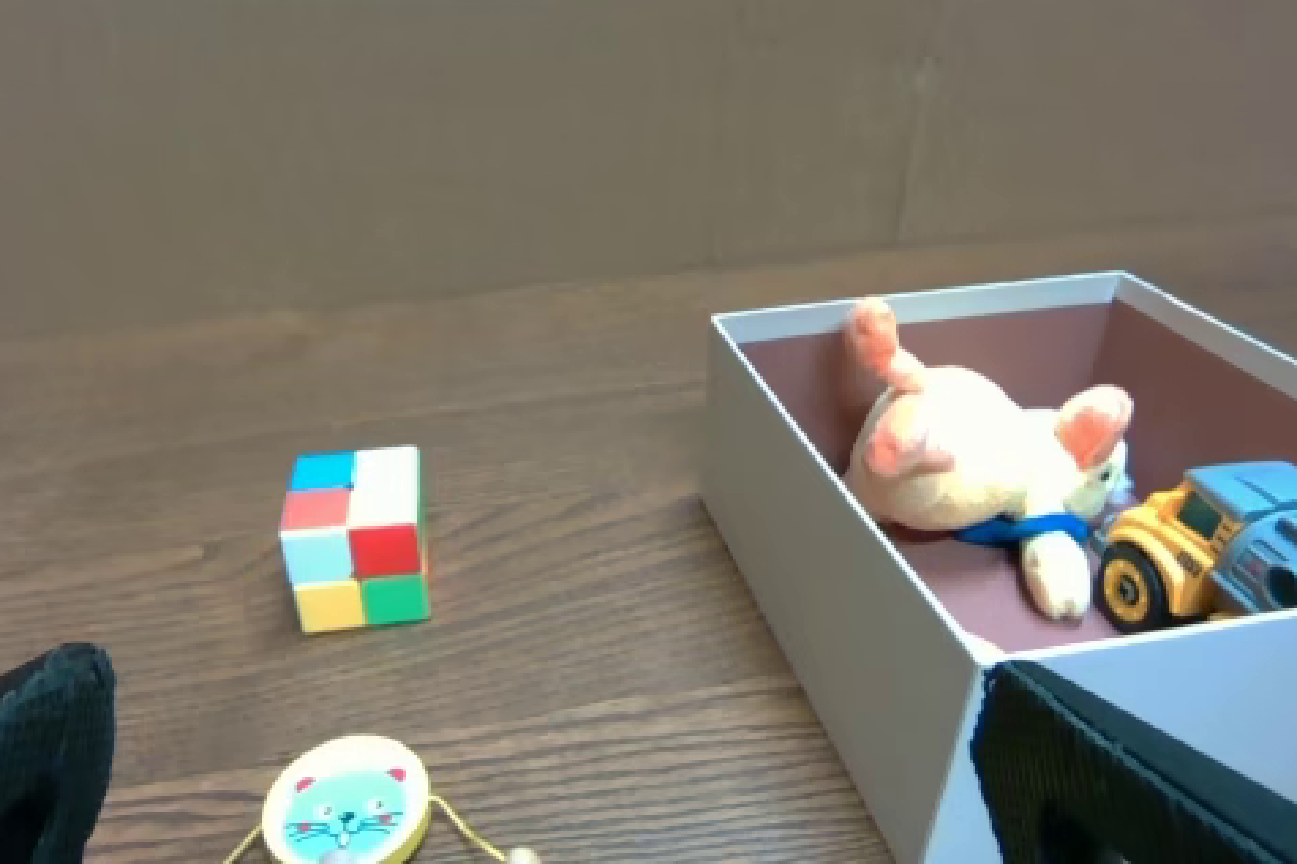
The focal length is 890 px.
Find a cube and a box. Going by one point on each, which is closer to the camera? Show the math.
Cube: at (350, 508), depth ≈ 32.4 cm
Box: at (1284, 690), depth ≈ 22.3 cm
Compare the depths: 22.3 < 32.4
Answer: box
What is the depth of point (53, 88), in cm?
51.0
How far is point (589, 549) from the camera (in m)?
0.377
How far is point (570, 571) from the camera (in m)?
0.365
